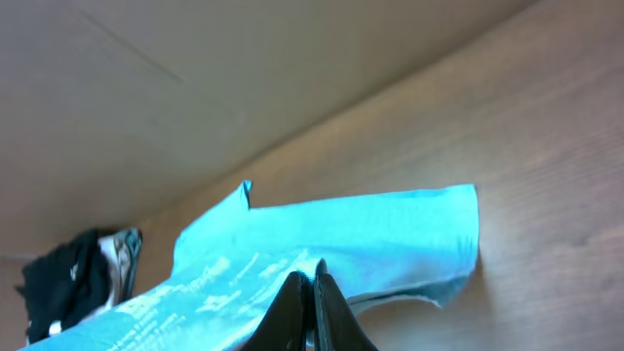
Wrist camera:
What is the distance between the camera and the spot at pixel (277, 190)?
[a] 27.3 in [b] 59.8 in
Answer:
[a]
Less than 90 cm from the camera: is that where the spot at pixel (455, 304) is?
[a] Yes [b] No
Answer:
[a]
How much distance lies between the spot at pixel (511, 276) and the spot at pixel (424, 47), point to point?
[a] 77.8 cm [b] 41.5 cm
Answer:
[b]
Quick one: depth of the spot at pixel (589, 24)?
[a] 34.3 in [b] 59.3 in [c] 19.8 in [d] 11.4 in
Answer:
[c]
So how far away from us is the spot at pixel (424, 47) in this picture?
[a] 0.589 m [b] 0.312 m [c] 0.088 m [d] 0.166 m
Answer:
[a]
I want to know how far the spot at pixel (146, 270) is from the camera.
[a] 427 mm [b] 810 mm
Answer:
[b]
